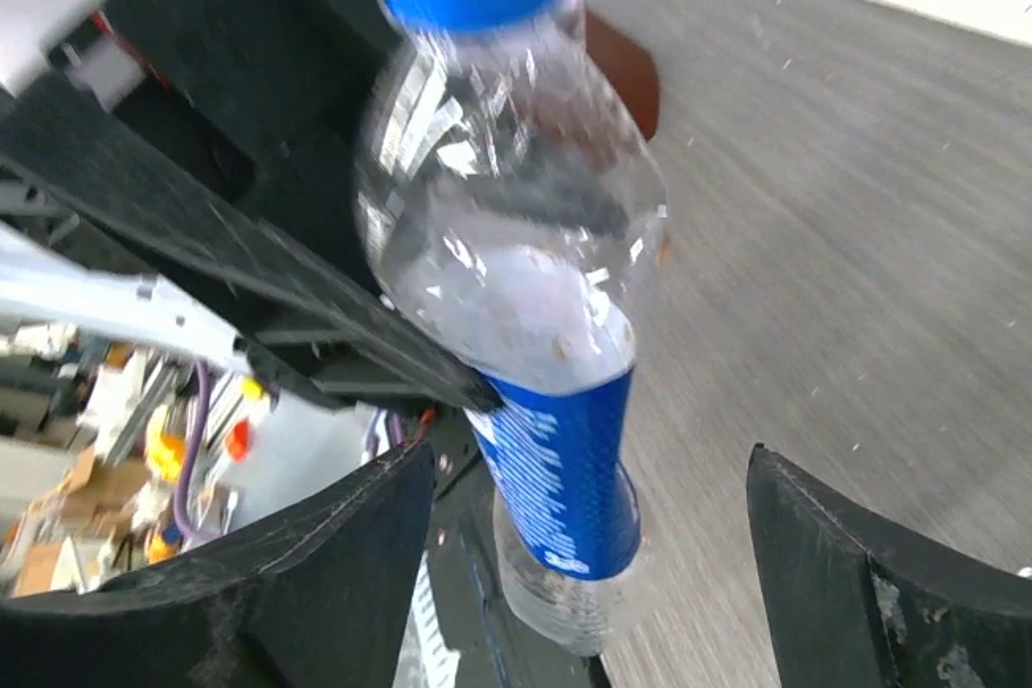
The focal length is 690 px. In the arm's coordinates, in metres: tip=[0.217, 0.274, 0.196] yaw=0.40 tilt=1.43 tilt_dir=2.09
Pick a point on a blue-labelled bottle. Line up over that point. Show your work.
Blue-labelled bottle: at (509, 178)
Going straight down, the gripper lands at: (901, 591)
Error right in the image ≈ 0.020 m (measured parallel to the ground, though from here the point appears left of the landing spot)
Error up in the image ≈ 0.038 m
Image right, in the arm's axes = (cos(yaw), sin(yaw)) = (cos(0.40), sin(0.40)) = (0.921, 0.389)
Image up, in the arm's axes = (-sin(yaw), cos(yaw)) = (-0.389, 0.921)
Move = error right · image right + error up · image up = 0.020 · (0.921, 0.389) + 0.038 · (-0.389, 0.921) = (0.004, 0.043) m
Target = tip + move = (0.217, 0.274) + (0.004, 0.043) = (0.221, 0.317) m
Distance to move = √(0.004² + 0.043²) = 0.043 m
Lined up to begin with (within 0.02 m)? 0.043 ≥ 0.02, so no
